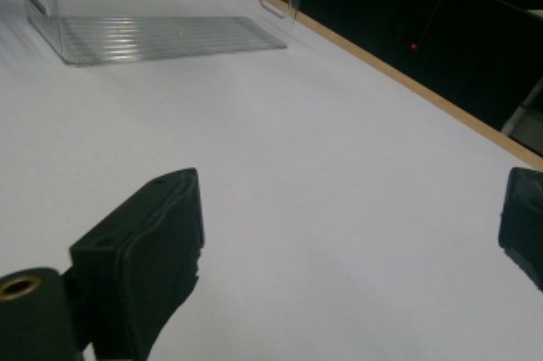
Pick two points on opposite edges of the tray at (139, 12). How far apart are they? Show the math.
Actual span ≈ 26.4 cm
Opposite edges: (27, 14), (295, 14)
Span in the image = 295 − 27 = 268 px
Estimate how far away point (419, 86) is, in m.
0.561
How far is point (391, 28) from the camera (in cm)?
163.3
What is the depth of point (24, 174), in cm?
19.7
